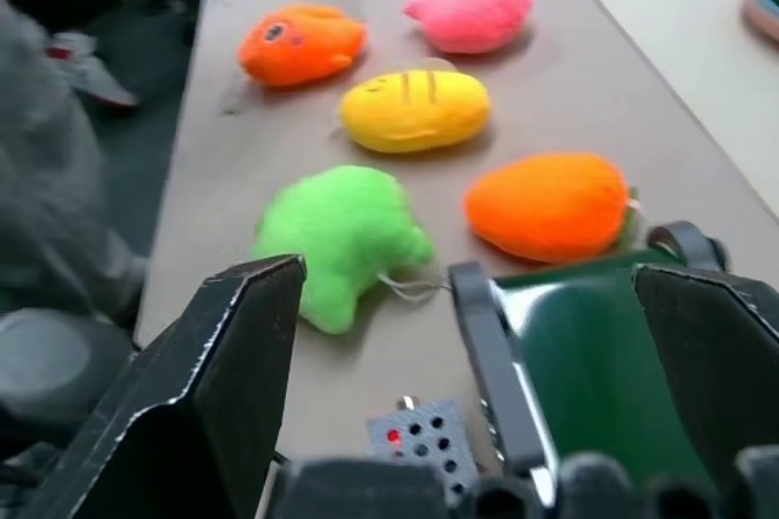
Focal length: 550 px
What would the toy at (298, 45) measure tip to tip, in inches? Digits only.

4.2

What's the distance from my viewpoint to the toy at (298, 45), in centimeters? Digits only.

42.7

